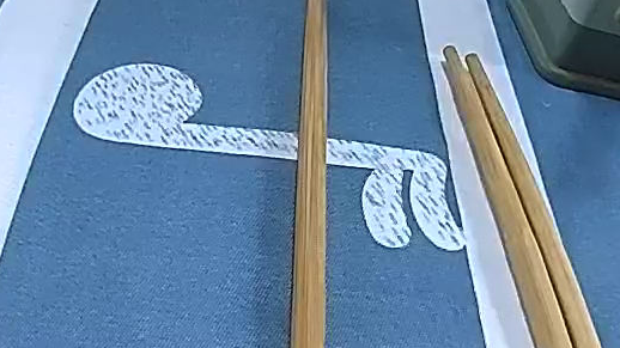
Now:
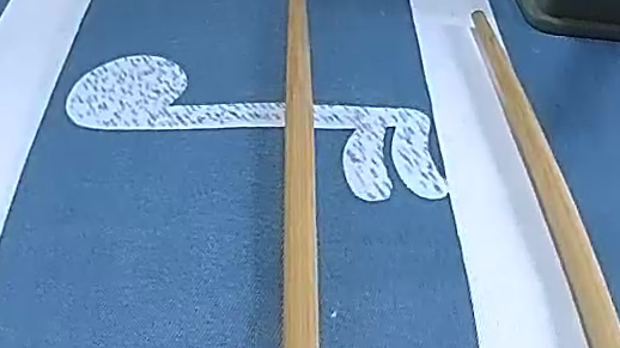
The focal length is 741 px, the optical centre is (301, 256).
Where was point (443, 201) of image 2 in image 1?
[460, 254]
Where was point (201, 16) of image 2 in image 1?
[216, 29]
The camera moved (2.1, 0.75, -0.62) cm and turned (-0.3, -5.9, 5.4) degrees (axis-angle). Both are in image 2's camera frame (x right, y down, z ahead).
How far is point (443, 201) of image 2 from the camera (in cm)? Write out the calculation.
Match in image 1: (460, 254)
Lens distortion: small
With the camera's turn undone = (460, 254) rotated by (0.3, 5.9, -5.4) degrees = (541, 231)
Parallax in x = 541 - 443 = 98 px
Pixels from centre = 541 - 301 = 240 px
Depth = (focal length * move right - pixels from centre * move ahead) / parallax = (741 * 2.1 - 240 * (-0.62)) / 98 = (1556.1 - (-148.8)) / 98 = 1704.9 / 98 = 17.4 cm
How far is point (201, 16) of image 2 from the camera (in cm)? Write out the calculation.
Match in image 1: (216, 29)
Lens distortion: too large to triangulate
Depth by eye: about 21.9 cm
